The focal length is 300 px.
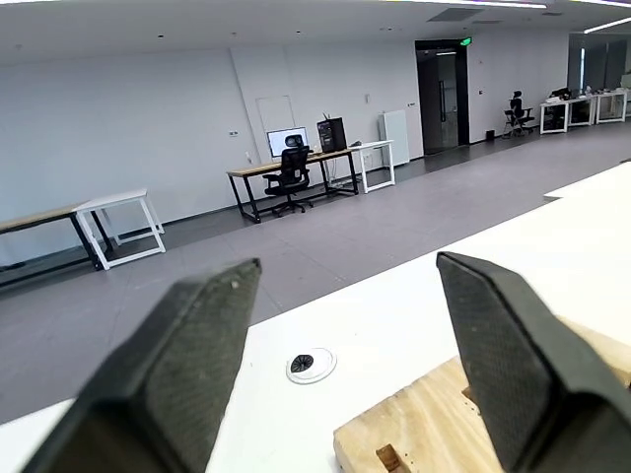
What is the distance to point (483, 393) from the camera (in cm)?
7.4

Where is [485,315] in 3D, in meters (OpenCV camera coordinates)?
(0.038, 0.015, 0.070)

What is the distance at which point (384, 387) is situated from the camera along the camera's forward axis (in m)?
0.311

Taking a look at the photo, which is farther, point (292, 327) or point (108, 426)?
point (292, 327)

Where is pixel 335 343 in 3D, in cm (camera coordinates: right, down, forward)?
(1.4, 11.9, 38.8)

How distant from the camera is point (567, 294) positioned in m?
0.392

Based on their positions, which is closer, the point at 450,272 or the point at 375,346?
the point at 450,272

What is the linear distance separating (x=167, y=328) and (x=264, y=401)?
0.987ft

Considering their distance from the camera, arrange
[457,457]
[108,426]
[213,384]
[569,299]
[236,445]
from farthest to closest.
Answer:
1. [569,299]
2. [236,445]
3. [457,457]
4. [213,384]
5. [108,426]

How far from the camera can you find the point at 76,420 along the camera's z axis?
0.149 feet

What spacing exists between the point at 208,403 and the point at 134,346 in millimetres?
22

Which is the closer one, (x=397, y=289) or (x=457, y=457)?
(x=457, y=457)

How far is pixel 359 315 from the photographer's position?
1.423 feet

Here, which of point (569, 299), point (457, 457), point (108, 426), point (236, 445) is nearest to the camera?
point (108, 426)

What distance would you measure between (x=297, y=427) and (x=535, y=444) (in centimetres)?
27.2

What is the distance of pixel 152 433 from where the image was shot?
52 millimetres

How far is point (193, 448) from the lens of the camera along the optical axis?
62 millimetres

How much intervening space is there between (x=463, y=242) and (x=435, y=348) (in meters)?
0.321

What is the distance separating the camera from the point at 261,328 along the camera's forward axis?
440 millimetres

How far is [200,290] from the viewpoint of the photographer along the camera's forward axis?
6.8cm

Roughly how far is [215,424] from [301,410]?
262 mm

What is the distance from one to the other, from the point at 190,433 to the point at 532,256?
1.891ft

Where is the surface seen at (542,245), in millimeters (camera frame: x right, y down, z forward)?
(387, -11, 533)
